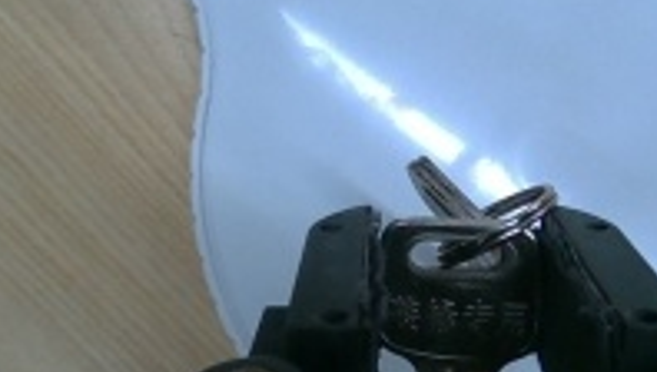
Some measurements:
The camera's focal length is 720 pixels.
Query: please estimate depth for the silver key at (456, 340)
Answer in cm. Format: JSON
Result: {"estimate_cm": 8.4}
Query: How far off is point (439, 313) from the silver key at (456, 340)? Answer in cm. Format: JSON
Result: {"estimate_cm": 0.4}
Query: How far would I have to move to get from point (575, 11) to point (442, 367) in a straight line? Answer in cm. Format: JSON
Result: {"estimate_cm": 11.7}
Query: Depth to point (575, 11), please. Answer in cm. Format: JSON
Result: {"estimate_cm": 17.1}
Query: Measure point (1, 297) to point (164, 220), straight line. Answer in cm. Format: JSON
Result: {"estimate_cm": 4.6}
